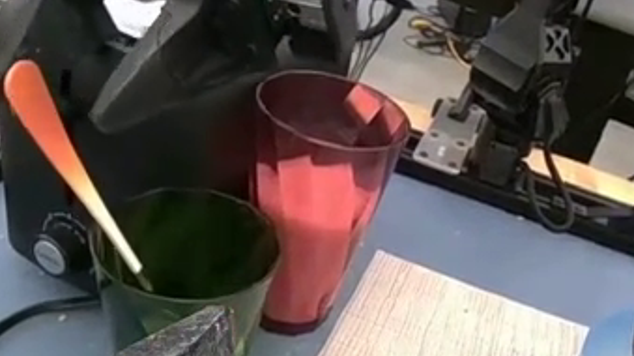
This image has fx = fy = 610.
Prompt: Which border of the image, right or left, is farther from the green cup?
Response: right

Prompt: If the image were cropped to keep only x >= width / 2, would the green cup be cut out?
Response: yes

